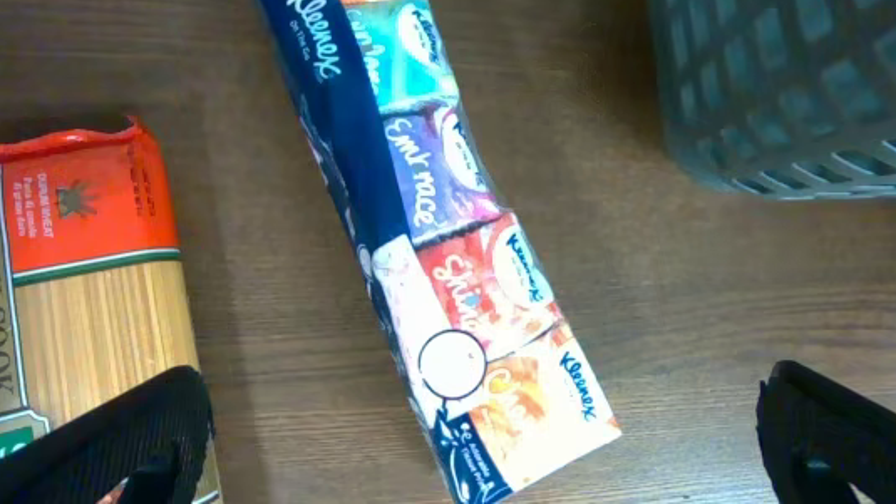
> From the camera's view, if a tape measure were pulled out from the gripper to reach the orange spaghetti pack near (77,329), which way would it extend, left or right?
left
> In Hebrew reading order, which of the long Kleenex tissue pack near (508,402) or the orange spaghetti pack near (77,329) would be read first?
the long Kleenex tissue pack
